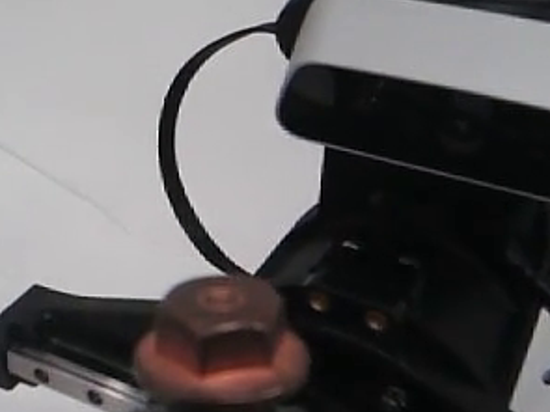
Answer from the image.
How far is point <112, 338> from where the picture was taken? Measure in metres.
approximately 0.198 metres
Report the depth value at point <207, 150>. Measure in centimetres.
approximately 75.1 centimetres
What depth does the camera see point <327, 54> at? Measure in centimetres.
approximately 18.0 centimetres
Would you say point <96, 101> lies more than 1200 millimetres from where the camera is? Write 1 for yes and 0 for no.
0
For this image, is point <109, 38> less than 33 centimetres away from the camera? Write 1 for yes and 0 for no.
0
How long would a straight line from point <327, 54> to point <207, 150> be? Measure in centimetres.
approximately 57.5 centimetres
